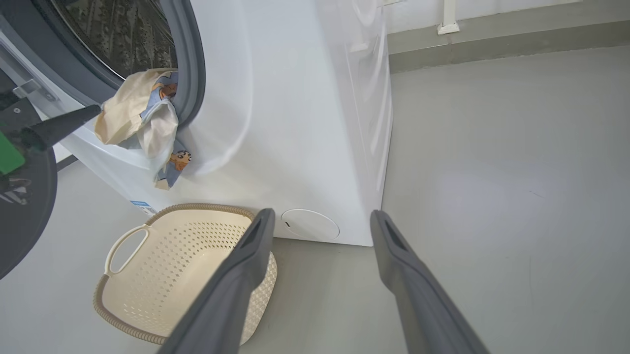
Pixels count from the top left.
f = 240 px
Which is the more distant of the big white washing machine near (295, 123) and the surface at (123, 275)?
The surface at (123, 275).
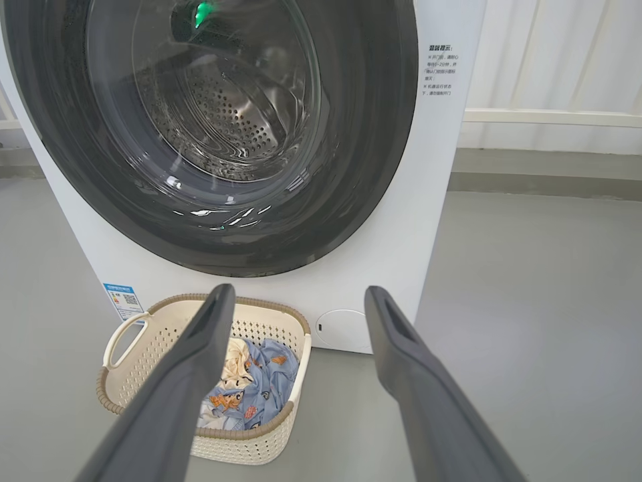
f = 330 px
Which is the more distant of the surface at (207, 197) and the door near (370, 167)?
The surface at (207, 197).
